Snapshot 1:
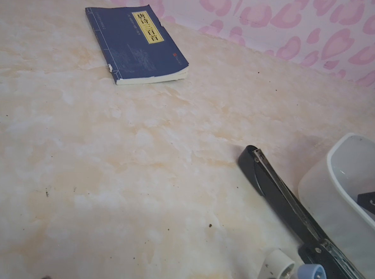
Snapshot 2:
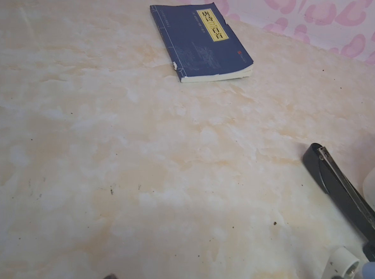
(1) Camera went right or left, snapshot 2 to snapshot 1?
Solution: Right
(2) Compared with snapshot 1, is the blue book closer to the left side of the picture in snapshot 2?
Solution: No
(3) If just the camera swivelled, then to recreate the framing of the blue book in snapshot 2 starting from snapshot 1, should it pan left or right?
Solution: Left
